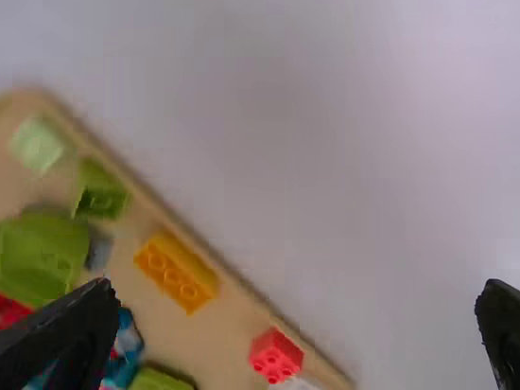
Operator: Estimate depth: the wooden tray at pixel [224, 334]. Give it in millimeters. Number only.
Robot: 314
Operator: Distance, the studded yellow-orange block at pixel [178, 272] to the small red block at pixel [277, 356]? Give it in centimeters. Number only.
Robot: 10.1
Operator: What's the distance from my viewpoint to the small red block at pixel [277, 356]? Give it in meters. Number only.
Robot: 0.283
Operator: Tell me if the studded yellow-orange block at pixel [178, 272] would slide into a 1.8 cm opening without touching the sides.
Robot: No.
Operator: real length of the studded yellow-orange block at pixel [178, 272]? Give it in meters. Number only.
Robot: 0.061
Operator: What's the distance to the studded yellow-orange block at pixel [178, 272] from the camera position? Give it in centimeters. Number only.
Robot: 26.7
